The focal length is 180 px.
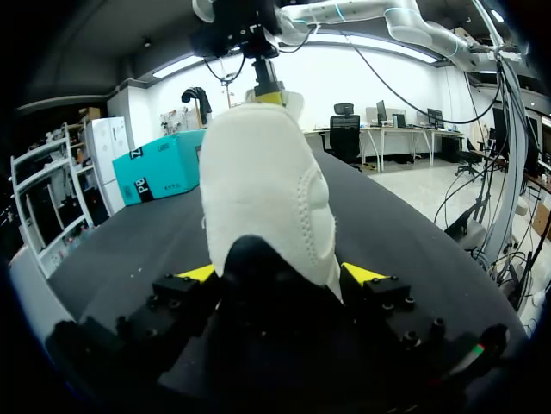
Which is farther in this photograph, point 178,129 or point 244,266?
point 178,129

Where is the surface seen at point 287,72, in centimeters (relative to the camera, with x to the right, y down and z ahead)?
(14.0, -237.1, 266.6)

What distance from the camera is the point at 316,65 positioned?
8.535ft

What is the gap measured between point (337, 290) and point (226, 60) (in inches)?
150.97

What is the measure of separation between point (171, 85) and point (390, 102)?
180.70 inches

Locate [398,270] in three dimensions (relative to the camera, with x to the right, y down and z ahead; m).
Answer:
(0.095, 0.054, 0.116)

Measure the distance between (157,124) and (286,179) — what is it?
4.353 metres

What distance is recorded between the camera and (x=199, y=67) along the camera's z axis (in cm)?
259.1

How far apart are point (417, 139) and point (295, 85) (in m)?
2.867

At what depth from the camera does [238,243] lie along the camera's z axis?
75mm

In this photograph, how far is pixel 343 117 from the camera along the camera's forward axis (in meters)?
2.170

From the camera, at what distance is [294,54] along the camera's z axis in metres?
2.517

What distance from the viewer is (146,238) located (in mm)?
226

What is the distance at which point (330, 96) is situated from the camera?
285.2 centimetres

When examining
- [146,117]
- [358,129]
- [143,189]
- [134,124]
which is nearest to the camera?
[143,189]

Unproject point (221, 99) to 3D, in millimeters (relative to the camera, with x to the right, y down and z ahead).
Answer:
(-1077, -1930, 2873)

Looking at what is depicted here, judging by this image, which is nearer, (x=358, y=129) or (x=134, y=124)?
(x=358, y=129)

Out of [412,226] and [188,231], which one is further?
[188,231]

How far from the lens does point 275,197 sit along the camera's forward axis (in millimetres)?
71

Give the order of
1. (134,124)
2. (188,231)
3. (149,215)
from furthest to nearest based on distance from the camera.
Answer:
(134,124)
(149,215)
(188,231)

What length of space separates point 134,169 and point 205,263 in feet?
1.423

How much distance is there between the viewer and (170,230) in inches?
9.43

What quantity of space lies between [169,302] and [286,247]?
0.058 m
